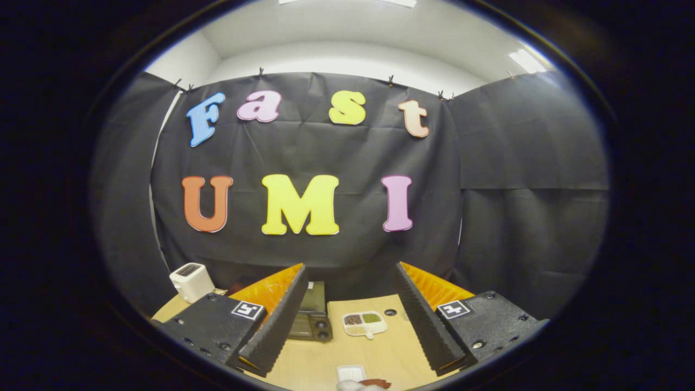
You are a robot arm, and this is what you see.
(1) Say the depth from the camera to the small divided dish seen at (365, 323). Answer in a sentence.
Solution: The small divided dish seen at (365, 323) is at a depth of 50.1 centimetres.
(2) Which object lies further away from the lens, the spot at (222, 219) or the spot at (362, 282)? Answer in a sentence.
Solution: Of the spot at (222, 219) and the spot at (362, 282), the one farther from the camera is the spot at (362, 282).
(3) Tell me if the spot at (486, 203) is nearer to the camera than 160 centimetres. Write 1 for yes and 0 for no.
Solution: 1
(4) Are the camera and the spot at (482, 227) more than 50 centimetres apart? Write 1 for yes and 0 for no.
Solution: 1
